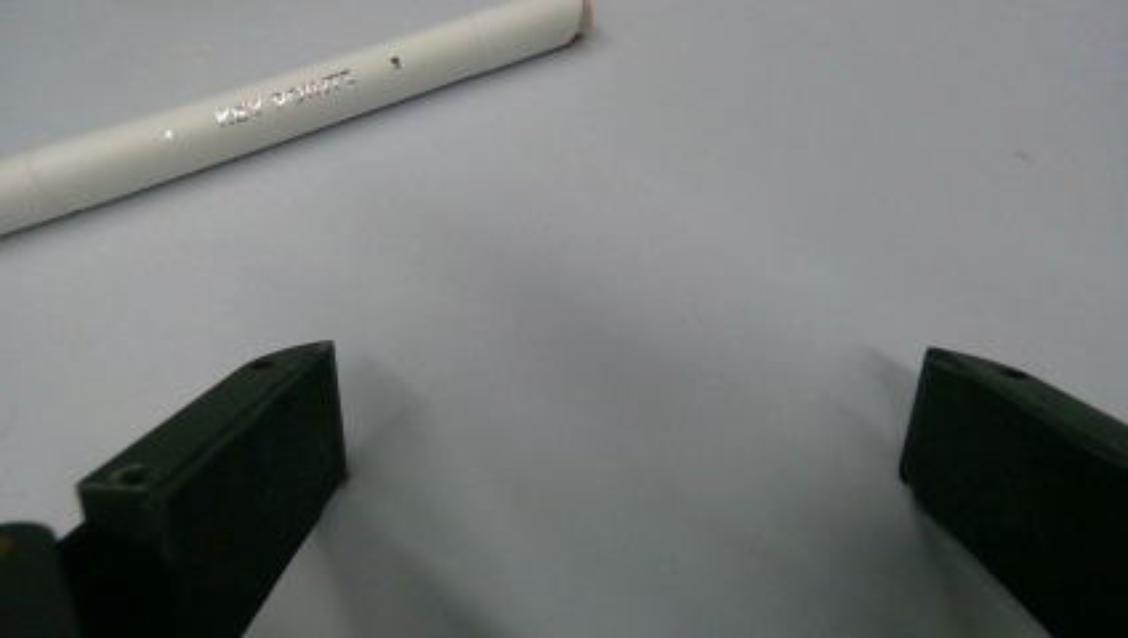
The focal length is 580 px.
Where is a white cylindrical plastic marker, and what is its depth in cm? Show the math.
Location: (75, 174)
Endpoints: (281, 75), (300, 133)
Span in the image = sqrt((300 - 281)^2 + (133 - 75)^2) = 61 px
Actual span: about 1.2 cm
Distance = focal length * actual span / span in the image = 580 * 1.2 / 61 = 11.4 cm
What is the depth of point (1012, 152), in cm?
12.6
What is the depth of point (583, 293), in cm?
11.0
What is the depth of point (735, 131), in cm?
12.8
